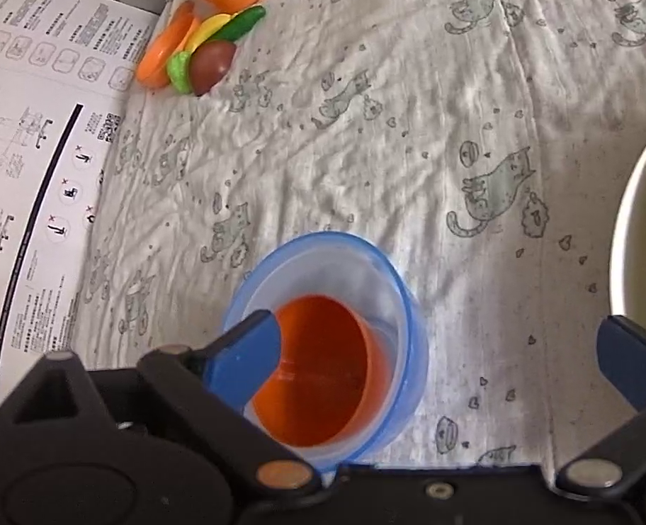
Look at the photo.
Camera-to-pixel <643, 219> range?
17.0cm
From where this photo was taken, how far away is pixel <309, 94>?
35.0cm
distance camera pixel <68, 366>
8.8cm
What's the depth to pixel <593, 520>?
4.8cm
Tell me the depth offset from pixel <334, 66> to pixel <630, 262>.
-17.7cm
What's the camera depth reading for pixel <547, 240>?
21.1cm
